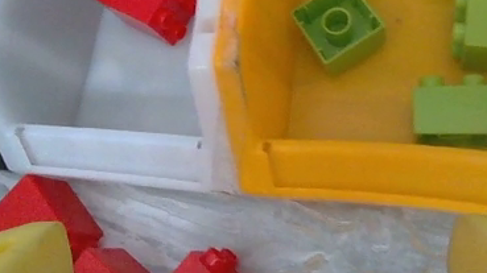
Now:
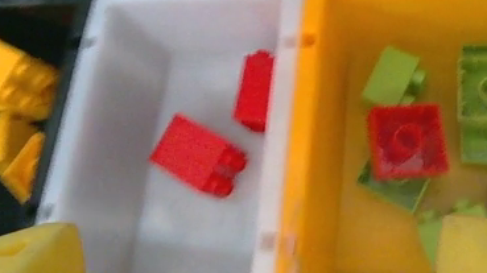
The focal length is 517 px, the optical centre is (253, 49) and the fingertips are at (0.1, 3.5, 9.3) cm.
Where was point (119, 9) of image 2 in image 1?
out of view
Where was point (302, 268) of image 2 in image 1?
[244, 49]
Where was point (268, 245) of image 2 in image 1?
[209, 29]
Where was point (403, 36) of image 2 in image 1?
out of view
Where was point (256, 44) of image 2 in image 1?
out of view
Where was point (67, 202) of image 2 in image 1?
out of view
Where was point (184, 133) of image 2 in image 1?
out of view
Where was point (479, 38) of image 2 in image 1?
out of view
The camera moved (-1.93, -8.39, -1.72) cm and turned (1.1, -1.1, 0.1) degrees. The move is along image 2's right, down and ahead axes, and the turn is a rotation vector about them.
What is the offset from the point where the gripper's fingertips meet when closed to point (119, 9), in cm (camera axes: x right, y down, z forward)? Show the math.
Same point in image 1: out of view, so can't triangulate
Estimated depth ≈ 29.2 cm
Right of the camera = (x - centre x) · depth / focal length = (119 - 253) · 29.2 / 517 = -7.6 cm
Down from the camera = (y - centre y) · depth / focal length = (9 - 49) · 29.2 / 517 = -2.3 cm
Offset = (right, down, depth) - fingertips = (-7.6, -2.3, 29.2) - (0.1, 3.5, 9.3) = (-7.7, -5.8, 19.9) cm
Is that point where the fingertips would close? no
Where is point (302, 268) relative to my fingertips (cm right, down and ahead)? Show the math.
Same point in image 1: (244, 49)
Lens distortion: small
With the camera's turn undone = (244, 49) rotated by (-1.1, 1.1, -0.1) degrees = (254, 59)
Disparity in y = 59 - 268 = -209 px
Pixels from centre = 59 - 49 = 10 px
Depth = (focal length · move down - pixels from centre · move ahead) / disparity = (517 · (-8.39) - 10 · (-1.72)) / (-209) = (-4337.63 - (-17.2)) / (-209) = -4320.43 / (-209) = 20.7 cm
Right of the camera = (x - centre x) · depth / focal length = (302 - 253) · 20.7 / 517 = 2.0 cm
Down from the camera = (y - centre y) · depth / focal length = (268 - 49) · 20.7 / 517 = 8.8 cm
Offset = (right, down, depth) - fingertips = (2.0, 8.8, 20.7) - (0.1, 3.5, 9.3) = (1.9, 5.3, 11.4) cm
Is that point where the fingertips would close? no
